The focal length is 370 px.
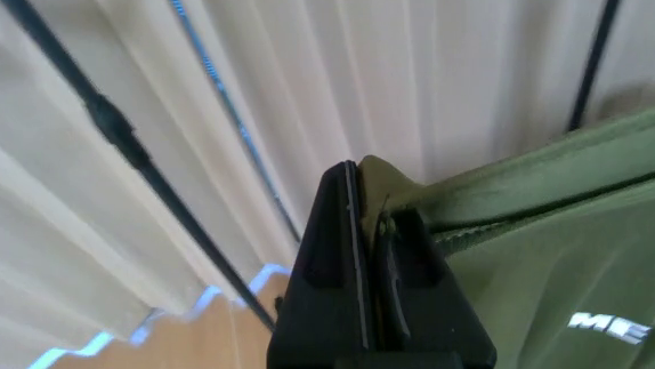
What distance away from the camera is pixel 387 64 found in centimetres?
79.0

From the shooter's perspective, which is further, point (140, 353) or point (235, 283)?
point (140, 353)

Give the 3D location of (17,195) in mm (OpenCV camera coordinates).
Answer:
(-645, 24, 768)

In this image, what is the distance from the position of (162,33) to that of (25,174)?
1.258 feet

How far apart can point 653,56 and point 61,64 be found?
4.513 feet

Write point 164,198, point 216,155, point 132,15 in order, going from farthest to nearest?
1. point 216,155
2. point 132,15
3. point 164,198

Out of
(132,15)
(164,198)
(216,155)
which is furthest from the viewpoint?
(216,155)

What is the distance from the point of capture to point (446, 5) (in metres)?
0.758

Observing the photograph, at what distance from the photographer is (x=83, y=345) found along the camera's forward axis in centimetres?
112.4

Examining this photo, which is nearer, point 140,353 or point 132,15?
point 132,15

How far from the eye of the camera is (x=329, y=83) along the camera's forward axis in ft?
2.491

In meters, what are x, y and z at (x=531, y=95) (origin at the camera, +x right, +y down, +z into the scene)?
(0.532, -0.233, 0.961)

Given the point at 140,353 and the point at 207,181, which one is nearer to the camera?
the point at 207,181

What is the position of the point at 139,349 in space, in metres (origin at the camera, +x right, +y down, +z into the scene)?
(-0.571, 0.501, 1.114)

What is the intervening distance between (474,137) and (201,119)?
70.5 cm

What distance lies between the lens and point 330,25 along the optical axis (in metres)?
0.704

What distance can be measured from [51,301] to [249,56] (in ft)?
2.693

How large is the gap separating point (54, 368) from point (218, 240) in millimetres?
716

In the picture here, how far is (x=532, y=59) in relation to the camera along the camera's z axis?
0.886 metres

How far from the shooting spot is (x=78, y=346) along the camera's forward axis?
43.98 inches

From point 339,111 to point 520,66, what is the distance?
46.5cm

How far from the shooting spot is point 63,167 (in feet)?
2.378

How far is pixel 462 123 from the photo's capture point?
3.205ft
